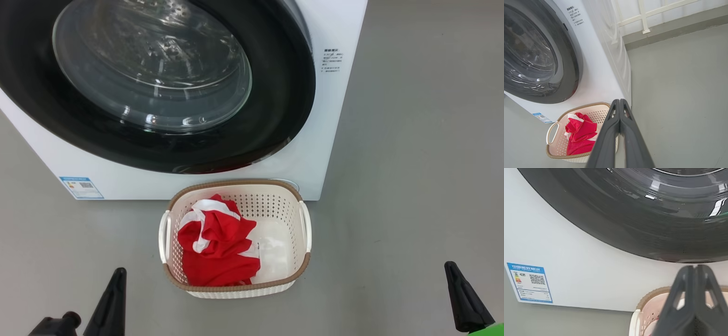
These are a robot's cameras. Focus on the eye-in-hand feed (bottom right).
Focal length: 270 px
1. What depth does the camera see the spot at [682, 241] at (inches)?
Looks like 16.5 inches.
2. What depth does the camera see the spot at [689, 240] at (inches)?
Looks like 16.4 inches.
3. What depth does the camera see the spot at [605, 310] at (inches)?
Looks like 24.5 inches.
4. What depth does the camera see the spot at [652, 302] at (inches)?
Looks like 19.1 inches.
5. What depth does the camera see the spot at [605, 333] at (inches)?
Looks like 22.9 inches.
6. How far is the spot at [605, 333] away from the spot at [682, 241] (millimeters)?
About 269 millimeters.
